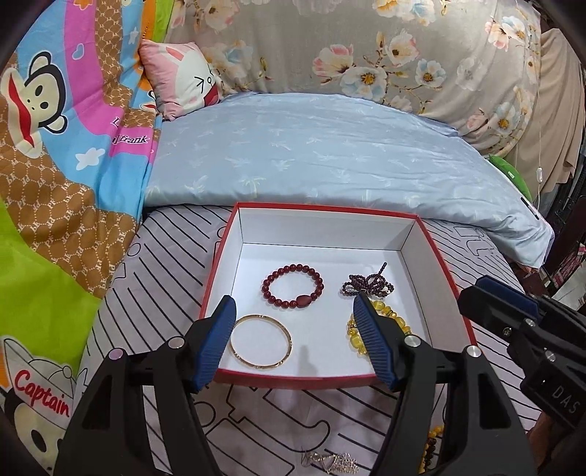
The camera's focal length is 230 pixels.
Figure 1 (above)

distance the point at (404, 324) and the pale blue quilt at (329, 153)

approx. 35.4 cm

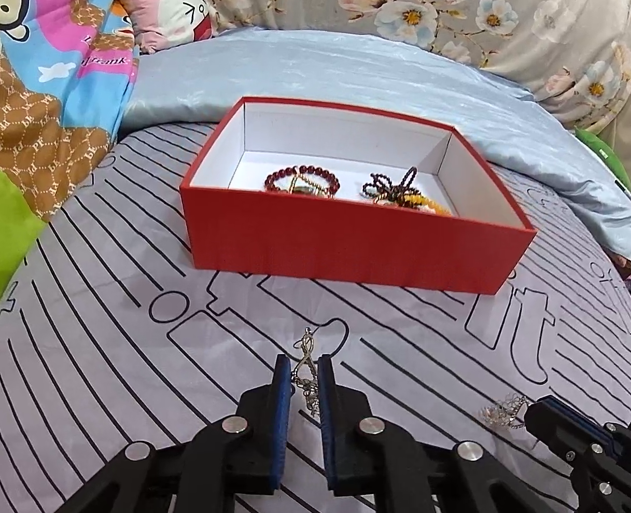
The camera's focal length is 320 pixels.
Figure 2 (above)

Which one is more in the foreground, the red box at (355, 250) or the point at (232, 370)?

the point at (232, 370)

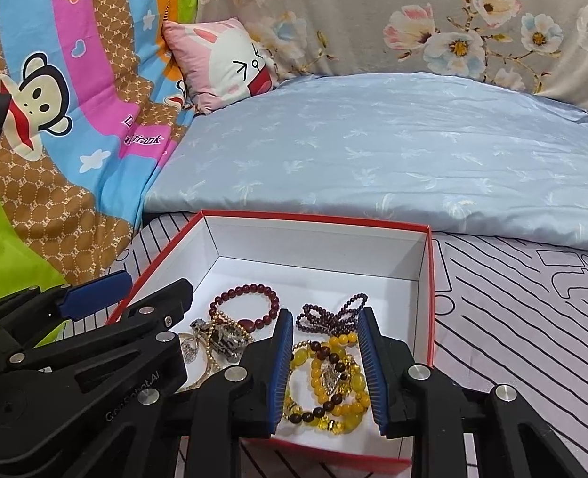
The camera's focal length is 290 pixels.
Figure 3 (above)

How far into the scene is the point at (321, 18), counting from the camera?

approx. 79.1 cm

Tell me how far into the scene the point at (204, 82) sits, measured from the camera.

approx. 75.8 cm

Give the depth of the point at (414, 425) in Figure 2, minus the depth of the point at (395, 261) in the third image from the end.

-13.5 cm

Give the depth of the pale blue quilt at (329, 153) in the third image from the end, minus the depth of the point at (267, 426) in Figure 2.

36.3 cm

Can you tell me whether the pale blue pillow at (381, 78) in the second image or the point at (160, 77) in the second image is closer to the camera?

the point at (160, 77) in the second image

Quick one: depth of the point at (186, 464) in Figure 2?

approx. 5.8 cm

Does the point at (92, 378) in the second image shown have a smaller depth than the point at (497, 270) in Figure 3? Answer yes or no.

yes

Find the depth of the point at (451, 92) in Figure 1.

approx. 72.9 cm

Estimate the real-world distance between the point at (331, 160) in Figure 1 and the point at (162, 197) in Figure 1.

approx. 31.5 cm

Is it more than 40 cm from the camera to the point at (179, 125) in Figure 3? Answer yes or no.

yes

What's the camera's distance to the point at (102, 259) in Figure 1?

approx. 25.6 cm

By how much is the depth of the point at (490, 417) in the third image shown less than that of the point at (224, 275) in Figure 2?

15.2 cm

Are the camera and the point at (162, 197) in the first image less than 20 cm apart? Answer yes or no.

no

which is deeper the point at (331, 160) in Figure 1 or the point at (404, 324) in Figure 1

the point at (331, 160) in Figure 1

